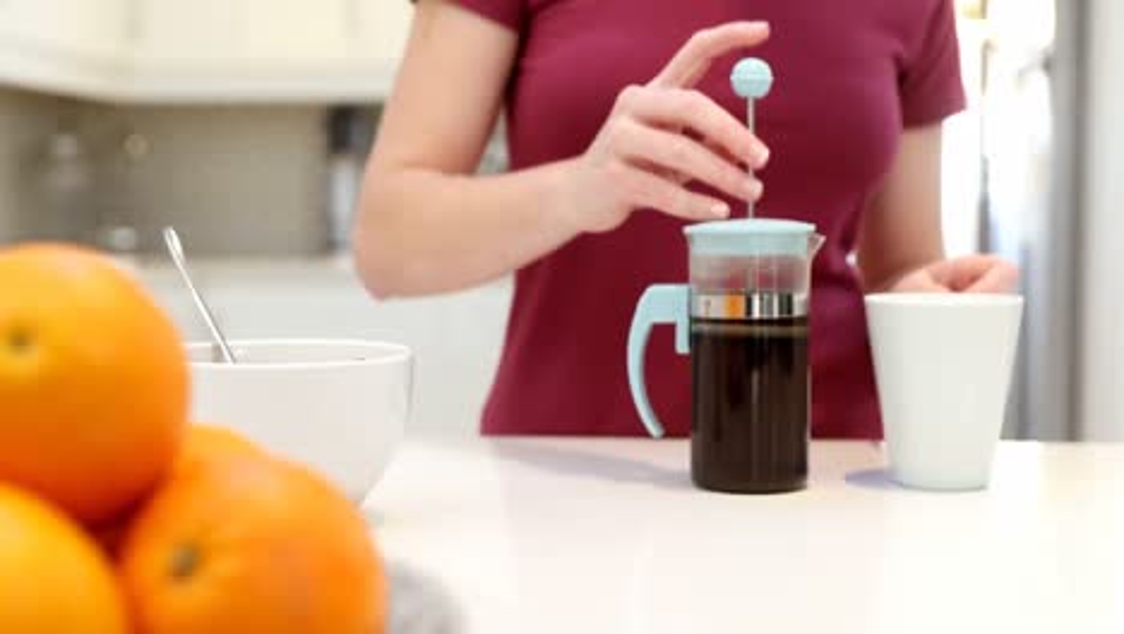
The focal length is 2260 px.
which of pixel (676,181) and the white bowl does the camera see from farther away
pixel (676,181)
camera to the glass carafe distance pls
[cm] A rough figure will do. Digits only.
121
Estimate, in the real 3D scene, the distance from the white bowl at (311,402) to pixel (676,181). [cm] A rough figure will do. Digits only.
29
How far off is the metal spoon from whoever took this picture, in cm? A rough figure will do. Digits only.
121
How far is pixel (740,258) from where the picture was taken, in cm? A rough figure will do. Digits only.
121
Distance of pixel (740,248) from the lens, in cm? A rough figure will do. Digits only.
121
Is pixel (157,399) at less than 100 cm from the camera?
Yep.
